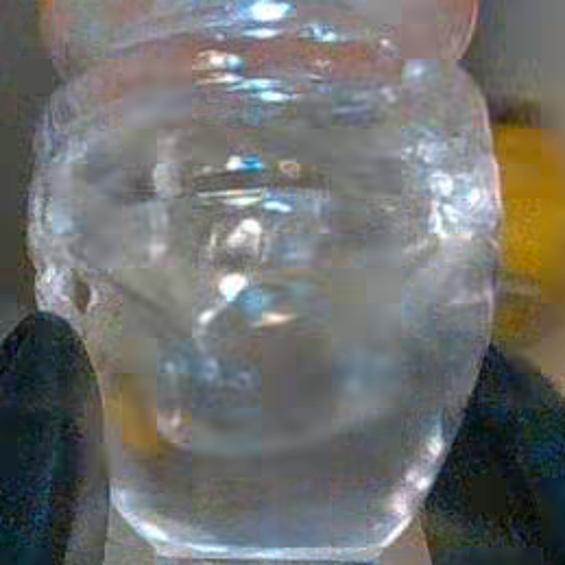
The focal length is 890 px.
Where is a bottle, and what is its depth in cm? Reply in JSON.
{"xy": [267, 214], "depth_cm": 8.6}
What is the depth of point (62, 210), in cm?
9.6
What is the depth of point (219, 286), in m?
0.087
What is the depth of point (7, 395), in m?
0.084
